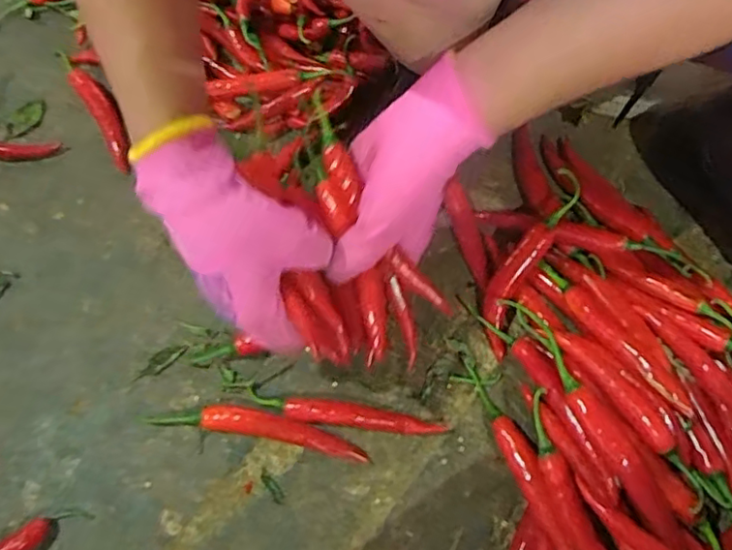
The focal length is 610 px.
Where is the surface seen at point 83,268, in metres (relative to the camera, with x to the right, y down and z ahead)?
(-0.251, -0.006, 0.543)

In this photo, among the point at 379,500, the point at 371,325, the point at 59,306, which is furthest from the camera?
the point at 59,306

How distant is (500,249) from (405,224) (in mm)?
165

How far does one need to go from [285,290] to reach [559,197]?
0.282 m

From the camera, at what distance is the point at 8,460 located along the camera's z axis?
480mm

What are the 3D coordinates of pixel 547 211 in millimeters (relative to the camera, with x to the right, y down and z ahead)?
(157, -55, 527)

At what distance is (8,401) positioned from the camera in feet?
1.643

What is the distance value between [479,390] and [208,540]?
235 mm

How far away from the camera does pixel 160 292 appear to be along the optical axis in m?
0.527

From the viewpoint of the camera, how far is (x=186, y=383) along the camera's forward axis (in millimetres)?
495

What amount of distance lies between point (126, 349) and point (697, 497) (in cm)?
44.1

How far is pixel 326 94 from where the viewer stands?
58.6 centimetres

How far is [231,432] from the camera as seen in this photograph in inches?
18.54

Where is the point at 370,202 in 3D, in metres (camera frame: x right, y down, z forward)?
(0.003, -0.045, 0.381)

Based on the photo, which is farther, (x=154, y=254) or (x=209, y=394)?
(x=154, y=254)

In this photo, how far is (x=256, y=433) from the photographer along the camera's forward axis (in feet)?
1.539

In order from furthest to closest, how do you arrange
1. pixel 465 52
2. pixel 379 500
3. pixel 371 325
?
pixel 379 500 → pixel 371 325 → pixel 465 52

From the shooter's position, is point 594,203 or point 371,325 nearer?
point 371,325

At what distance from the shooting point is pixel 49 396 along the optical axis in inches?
19.66

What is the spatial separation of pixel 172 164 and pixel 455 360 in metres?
0.277

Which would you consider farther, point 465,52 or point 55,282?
point 55,282

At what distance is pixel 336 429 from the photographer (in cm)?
47.4

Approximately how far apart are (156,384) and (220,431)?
0.070 m
